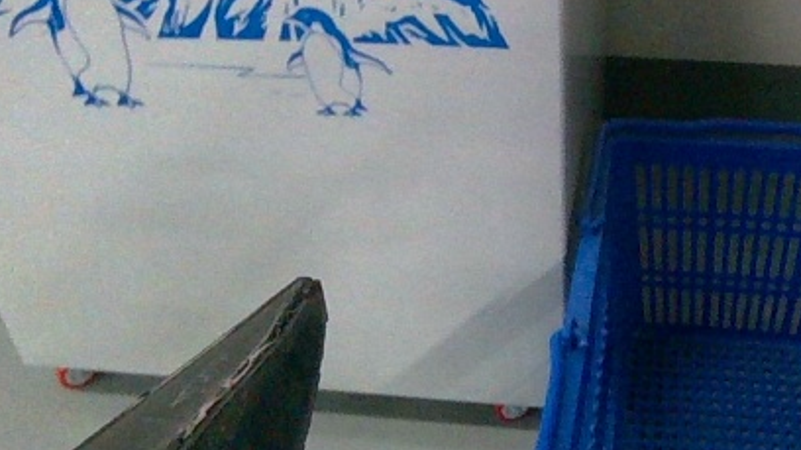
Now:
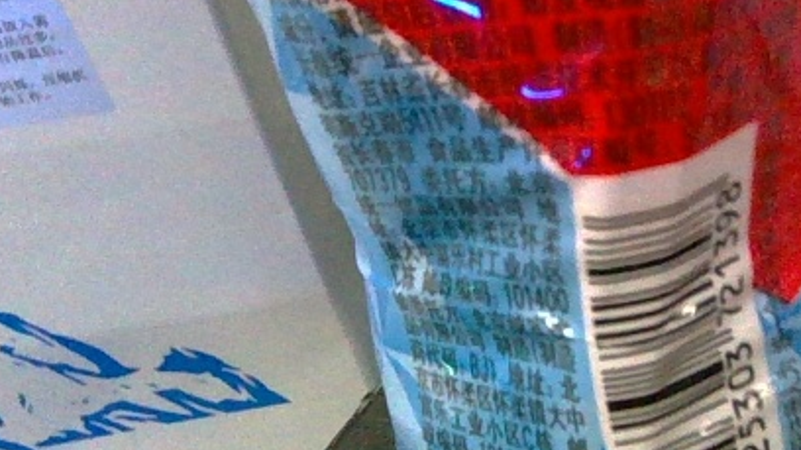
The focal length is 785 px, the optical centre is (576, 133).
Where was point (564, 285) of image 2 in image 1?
out of view
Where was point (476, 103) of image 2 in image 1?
out of view
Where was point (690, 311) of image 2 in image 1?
out of view
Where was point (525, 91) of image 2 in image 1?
out of view
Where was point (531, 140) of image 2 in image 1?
out of view
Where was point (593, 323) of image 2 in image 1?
out of view
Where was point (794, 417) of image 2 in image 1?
moved
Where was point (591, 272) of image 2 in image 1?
out of view
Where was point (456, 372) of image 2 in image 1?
moved
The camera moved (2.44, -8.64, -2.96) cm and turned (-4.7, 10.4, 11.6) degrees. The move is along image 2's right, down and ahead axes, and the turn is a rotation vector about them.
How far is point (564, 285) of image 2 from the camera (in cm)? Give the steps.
In image 1: out of view, so can't triangulate
Depth: about 6.2 cm
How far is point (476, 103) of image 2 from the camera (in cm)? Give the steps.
In image 1: out of view, so can't triangulate
Depth: about 6.1 cm
